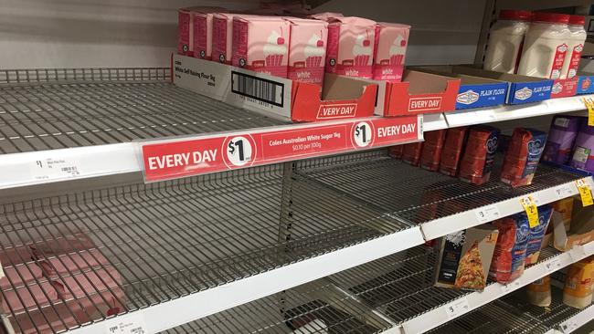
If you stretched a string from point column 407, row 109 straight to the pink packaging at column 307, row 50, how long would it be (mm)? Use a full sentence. distance from point column 407, row 109 to the pink packaging at column 307, row 50 is roughly 251 mm
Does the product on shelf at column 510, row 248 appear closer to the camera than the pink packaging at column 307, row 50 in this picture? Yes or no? No
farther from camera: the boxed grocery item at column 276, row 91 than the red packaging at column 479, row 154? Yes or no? No
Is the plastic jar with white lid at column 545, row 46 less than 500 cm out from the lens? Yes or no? Yes
